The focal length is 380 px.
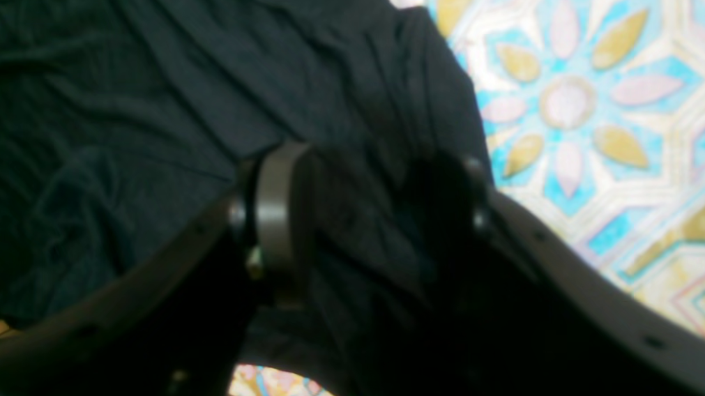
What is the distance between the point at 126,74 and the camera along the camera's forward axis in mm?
247

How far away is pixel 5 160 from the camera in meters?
0.349

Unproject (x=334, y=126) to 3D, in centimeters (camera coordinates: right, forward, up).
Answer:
(-0.7, 15.1, 2.8)

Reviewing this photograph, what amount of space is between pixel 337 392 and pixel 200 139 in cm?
13.7

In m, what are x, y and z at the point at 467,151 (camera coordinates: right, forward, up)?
(0.041, 0.133, 0.016)

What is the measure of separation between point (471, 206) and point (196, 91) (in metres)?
0.164

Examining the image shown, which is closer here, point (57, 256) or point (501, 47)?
point (501, 47)

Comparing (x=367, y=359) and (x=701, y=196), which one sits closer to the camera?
(x=701, y=196)

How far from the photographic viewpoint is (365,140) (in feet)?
0.474

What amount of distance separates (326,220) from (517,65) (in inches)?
3.53

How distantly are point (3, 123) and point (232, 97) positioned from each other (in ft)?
0.985

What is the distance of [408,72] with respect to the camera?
14.0 centimetres

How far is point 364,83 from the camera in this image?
0.144 m

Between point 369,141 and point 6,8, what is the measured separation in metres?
0.363

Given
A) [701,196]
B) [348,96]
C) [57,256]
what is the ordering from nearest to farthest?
1. [701,196]
2. [348,96]
3. [57,256]

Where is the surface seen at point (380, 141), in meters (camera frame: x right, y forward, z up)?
(0.010, 0.140, 0.021)

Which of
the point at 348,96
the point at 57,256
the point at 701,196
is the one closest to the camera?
the point at 701,196

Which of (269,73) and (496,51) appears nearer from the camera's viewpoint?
(496,51)

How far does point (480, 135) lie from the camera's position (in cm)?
13.5

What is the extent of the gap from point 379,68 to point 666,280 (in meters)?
0.120

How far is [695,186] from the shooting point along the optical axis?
110 mm

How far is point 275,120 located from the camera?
16.8cm

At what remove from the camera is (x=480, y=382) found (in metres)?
0.135
